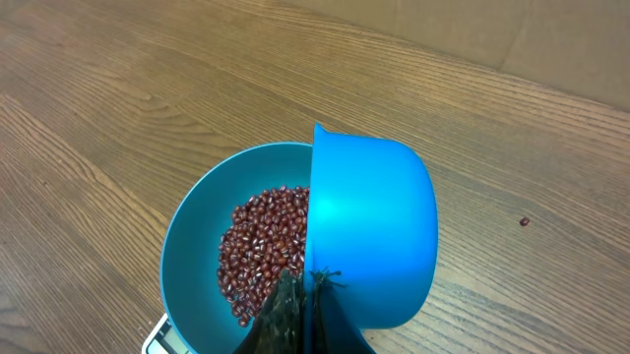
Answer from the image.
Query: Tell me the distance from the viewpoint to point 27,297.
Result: around 13.6in
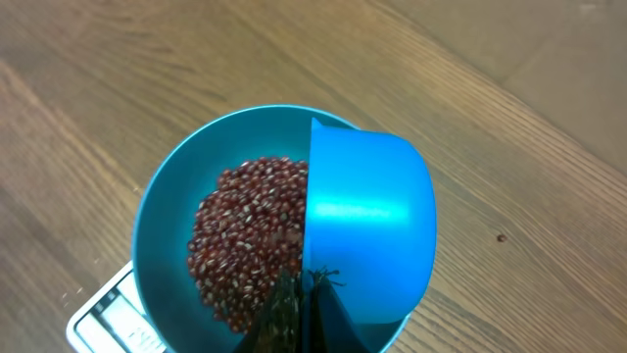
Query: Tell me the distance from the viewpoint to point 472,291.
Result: around 11.4in
